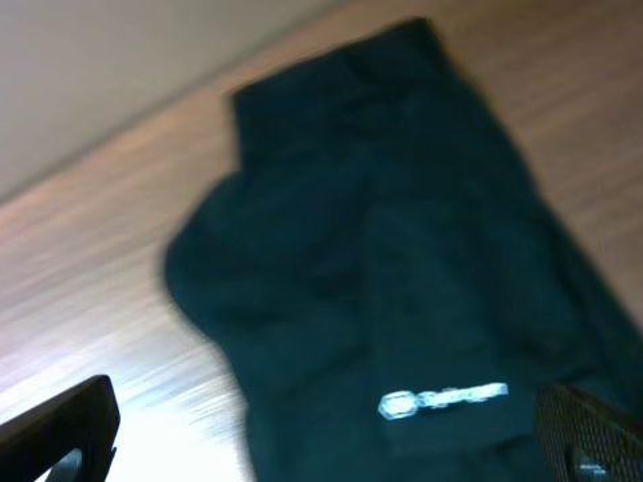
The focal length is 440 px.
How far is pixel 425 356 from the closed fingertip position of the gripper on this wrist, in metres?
0.22

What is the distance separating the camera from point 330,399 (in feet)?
1.01

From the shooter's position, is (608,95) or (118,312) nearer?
(608,95)

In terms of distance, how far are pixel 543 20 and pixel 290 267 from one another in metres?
0.28

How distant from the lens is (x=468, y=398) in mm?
285

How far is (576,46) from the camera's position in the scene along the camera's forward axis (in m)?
0.33

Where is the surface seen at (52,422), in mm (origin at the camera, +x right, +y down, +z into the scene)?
(-45, 30, 74)

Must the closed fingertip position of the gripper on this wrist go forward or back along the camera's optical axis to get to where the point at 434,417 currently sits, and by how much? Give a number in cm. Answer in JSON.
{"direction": "forward", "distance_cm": 19.3}

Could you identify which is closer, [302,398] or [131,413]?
[302,398]

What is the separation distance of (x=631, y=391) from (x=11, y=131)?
1.591 ft

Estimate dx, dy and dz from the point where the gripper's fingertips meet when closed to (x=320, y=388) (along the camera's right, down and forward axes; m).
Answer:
(-0.003, 0.071, 0.215)

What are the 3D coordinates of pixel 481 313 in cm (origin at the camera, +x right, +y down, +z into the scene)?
(11.0, 5.0, 29.5)

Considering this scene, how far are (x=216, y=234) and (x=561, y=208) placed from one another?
0.846 feet

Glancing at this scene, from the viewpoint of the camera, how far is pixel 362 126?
1.122ft

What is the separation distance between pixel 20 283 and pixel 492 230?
39.6 cm

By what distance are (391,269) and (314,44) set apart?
212 mm

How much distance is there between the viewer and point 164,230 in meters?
0.37

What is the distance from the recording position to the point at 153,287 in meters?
0.36

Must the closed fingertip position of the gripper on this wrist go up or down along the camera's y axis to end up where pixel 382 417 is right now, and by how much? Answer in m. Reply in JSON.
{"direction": "down", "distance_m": 0.086}

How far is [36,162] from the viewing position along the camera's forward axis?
391 mm

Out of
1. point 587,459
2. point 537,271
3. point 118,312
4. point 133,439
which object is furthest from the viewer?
point 118,312

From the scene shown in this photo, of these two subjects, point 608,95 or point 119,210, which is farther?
point 119,210

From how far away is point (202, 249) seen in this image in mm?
342

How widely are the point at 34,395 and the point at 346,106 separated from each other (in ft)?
1.13

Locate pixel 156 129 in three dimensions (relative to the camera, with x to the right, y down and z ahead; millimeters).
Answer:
(-148, -100, 393)

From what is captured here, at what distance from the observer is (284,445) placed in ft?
1.00

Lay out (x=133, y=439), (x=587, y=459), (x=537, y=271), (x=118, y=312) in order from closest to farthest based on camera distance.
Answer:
(x=587, y=459), (x=537, y=271), (x=133, y=439), (x=118, y=312)
